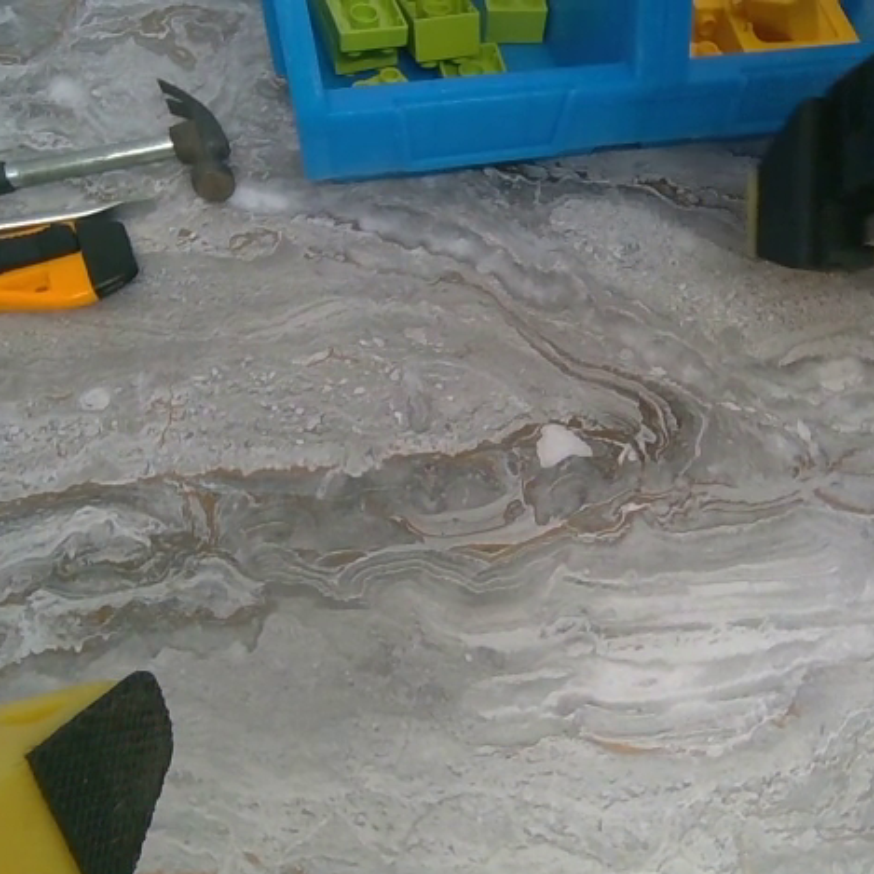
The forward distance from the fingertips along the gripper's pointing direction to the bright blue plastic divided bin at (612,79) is 27 cm.
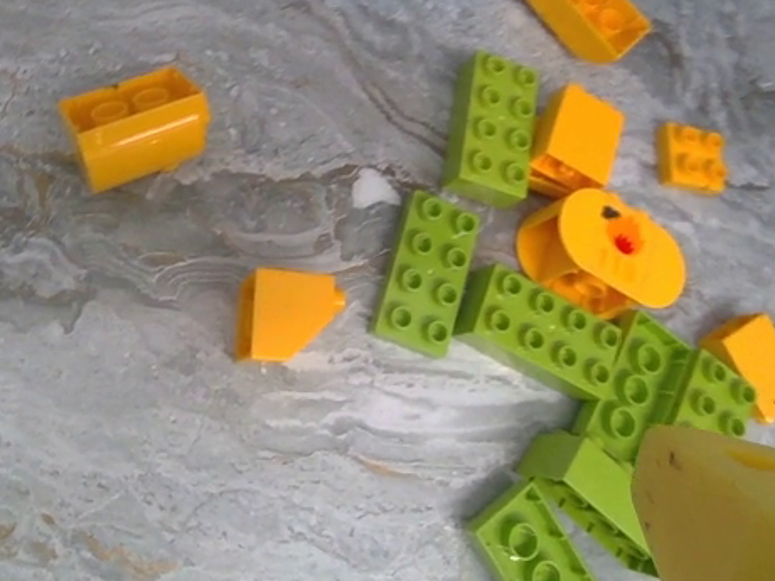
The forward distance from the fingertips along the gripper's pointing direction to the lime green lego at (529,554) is 10 cm.
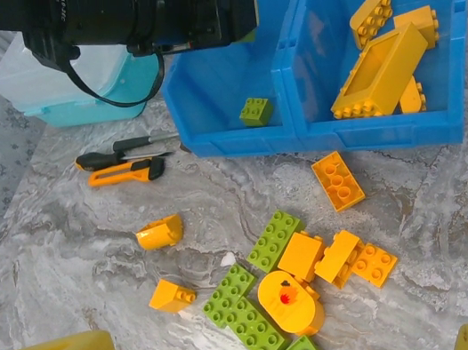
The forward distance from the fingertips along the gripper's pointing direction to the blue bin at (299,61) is 29 cm.
